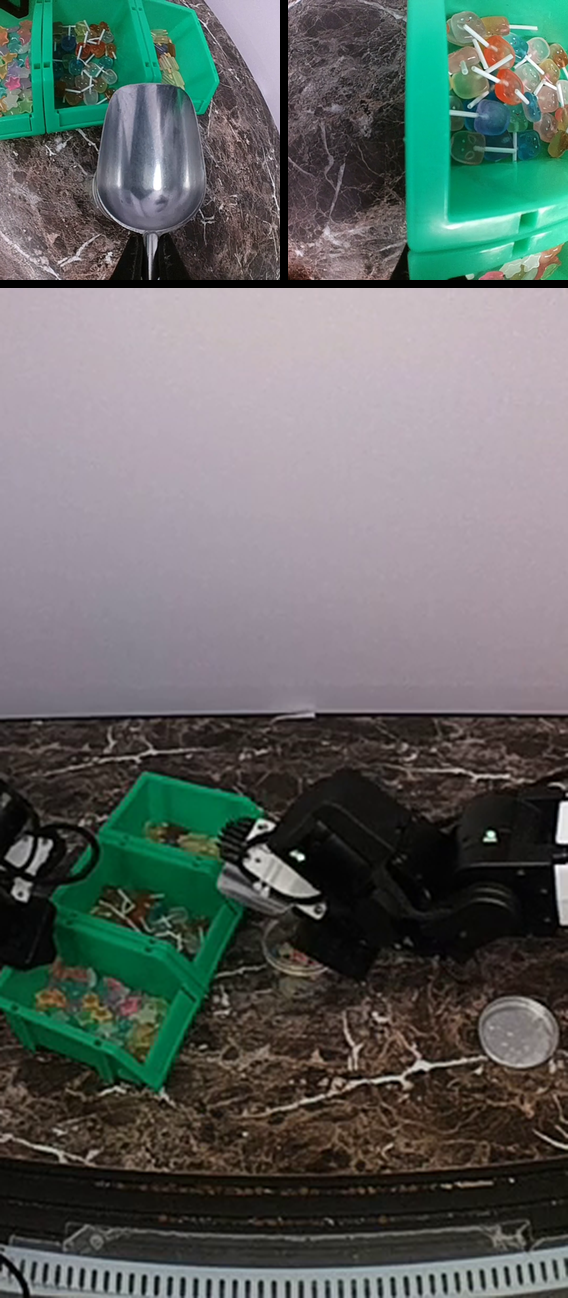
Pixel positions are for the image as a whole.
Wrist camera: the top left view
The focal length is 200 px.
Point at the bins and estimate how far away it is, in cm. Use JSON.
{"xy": [38, 119], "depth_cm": 18.4}
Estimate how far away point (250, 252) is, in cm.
35.6
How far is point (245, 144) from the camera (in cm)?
40.4
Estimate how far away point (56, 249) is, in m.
0.21
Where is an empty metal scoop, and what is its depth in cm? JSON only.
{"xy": [149, 157], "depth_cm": 10.2}
